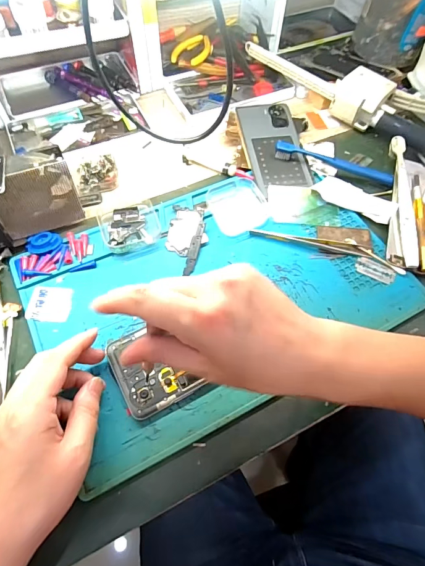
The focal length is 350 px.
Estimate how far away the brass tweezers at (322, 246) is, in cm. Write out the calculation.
Edge pixels: (251, 230), (405, 272)
Physical size across the line of sight ≈ 18.0 cm
Size in the image = √((405 − 251)² + (272 − 230)²) = 160 px
Distance = focal length × physical size ÷ size in the image = 350 × 18.0 ÷ 160 = 39.4 cm
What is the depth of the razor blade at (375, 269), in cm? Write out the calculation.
Edge pixels: (355, 262), (394, 280)
Physical size across the line of sight ≈ 4.7 cm
Size in the image = √((394 − 355)² + (280 − 262)²) = 43 px
Distance = focal length × physical size ÷ size in the image = 350 × 4.7 ÷ 43 = 38.3 cm
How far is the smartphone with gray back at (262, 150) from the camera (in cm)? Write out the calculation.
Edge pixels: (257, 104), (284, 186)
Physical size across the line of sight ≈ 11.4 cm
Size in the image = √((284 − 257)² + (186 − 104)²) = 86 px
Distance = focal length × physical size ÷ size in the image = 350 × 11.4 ÷ 86 = 46.4 cm
